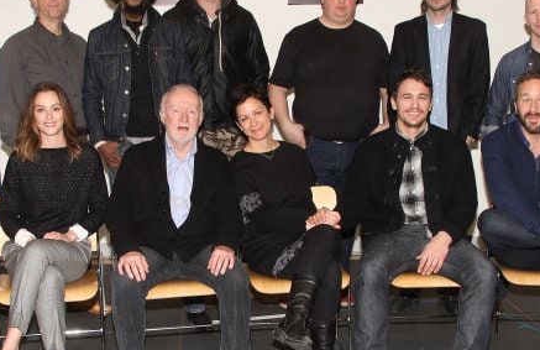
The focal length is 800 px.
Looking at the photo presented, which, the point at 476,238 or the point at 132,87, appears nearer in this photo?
the point at 132,87

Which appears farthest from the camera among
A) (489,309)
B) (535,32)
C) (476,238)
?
(476,238)

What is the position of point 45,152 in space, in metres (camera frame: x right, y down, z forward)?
(-1.12, -0.11, 4.01)

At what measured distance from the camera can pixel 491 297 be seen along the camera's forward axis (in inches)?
146

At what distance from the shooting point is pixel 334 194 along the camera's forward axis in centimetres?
418

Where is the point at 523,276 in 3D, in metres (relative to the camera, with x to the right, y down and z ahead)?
(1.24, 0.50, 3.90)

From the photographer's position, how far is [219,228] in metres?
3.90

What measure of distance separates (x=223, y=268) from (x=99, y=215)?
0.74 meters

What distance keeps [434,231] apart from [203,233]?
113 cm

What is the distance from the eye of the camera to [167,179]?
3.93 meters

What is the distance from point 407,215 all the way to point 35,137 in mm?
1904

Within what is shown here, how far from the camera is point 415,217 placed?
13.1 ft

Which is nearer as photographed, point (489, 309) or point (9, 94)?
point (489, 309)

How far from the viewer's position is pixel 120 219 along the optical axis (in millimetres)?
3853

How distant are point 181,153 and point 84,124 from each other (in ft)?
3.33

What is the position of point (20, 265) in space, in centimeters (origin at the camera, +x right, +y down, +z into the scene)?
(-113, 41, 365)

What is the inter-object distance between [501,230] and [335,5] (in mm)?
1599

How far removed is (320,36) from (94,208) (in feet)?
5.40

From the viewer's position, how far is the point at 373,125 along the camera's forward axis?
4699 millimetres

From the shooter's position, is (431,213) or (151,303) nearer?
(431,213)

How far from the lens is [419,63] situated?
467cm

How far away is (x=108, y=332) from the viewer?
183 inches

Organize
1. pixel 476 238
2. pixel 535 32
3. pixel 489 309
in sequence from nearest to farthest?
1. pixel 489 309
2. pixel 535 32
3. pixel 476 238
